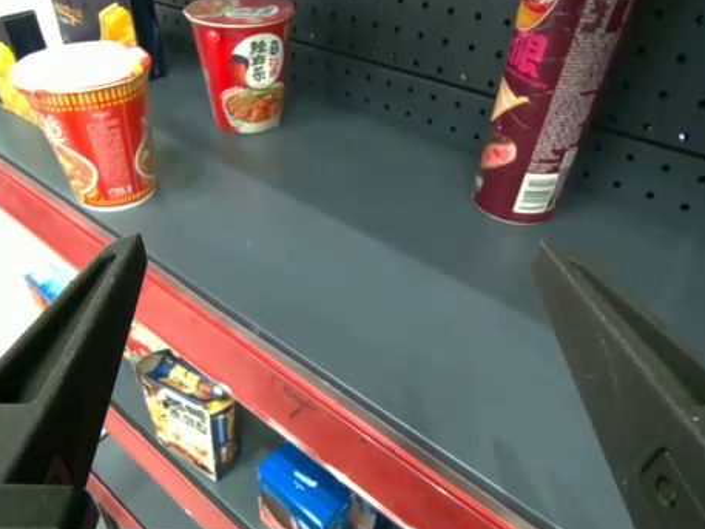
Operator: Need depth of the spot at (469, 162) from the camera.
Robot: 20.4 in
Operator: depth from camera for the spot at (172, 26)
Robot: 27.1 in
Operator: Find the distance between the spot at (110, 147) and the grey shelf board at (354, 284).
Robot: 8.6 in
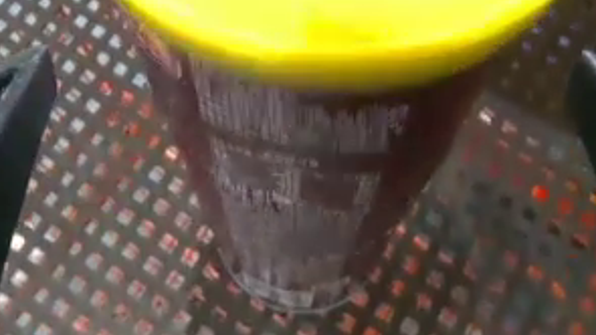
Operator: Need depth of the spot at (483, 194) from the camera.
Robot: 11.6 in
Operator: depth from camera for the spot at (5, 39)
Robot: 12.6 in
Operator: Find the distance between the spot at (108, 91) and the spot at (223, 301).
Robot: 4.6 in
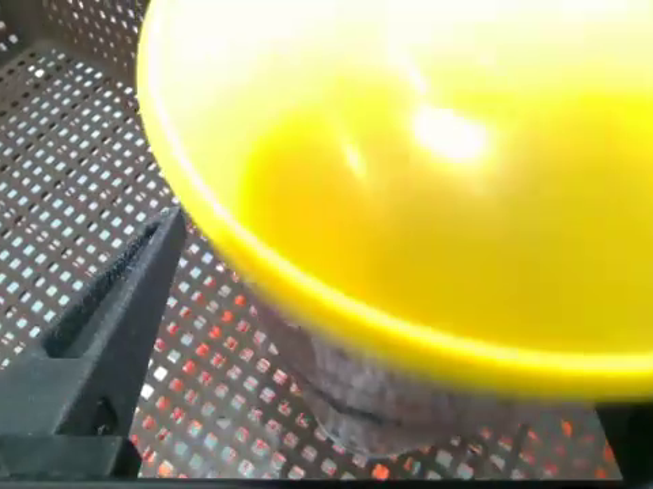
Operator: Need depth of the spot at (29, 45) from the camera.
Robot: 14.6 in
Operator: depth from camera for the spot at (508, 454)
Robot: 8.5 in
Operator: Find the distance between the spot at (29, 45) and the spot at (59, 461).
Robot: 16.8 in
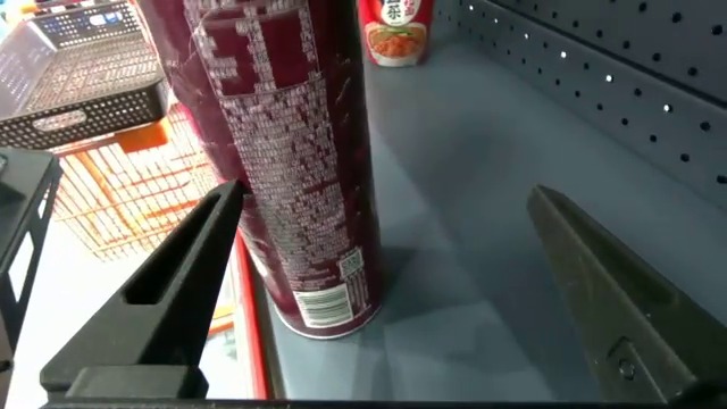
Operator: Need depth of the spot at (75, 376) from the camera.
Robot: 2.5 in
Operator: depth from camera for the black basket at (80, 68)
Robot: 35.2 in
Operator: Find the distance between the black basket at (80, 68) and the spot at (445, 163).
Robot: 38.5 in
